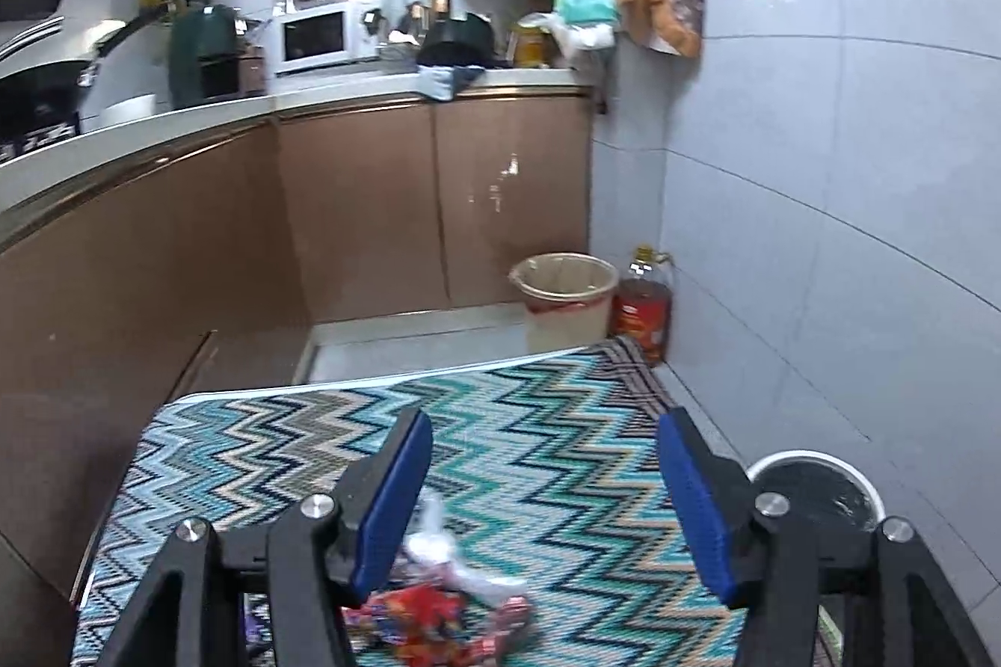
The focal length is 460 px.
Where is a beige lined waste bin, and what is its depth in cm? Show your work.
Pixel: (570, 309)
Endpoints: (525, 306), (614, 291)
Apparent size = √((614 - 525)² + (306 - 291)²) = 90 px
True size ≈ 22.5 cm
Depth = focal length · true size / apparent size = 460 · 22.5 / 90 = 115.0 cm
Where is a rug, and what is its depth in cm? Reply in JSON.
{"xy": [544, 471], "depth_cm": 38.3}
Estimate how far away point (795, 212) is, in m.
0.739
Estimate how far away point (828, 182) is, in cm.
64.5
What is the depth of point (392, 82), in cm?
109.6
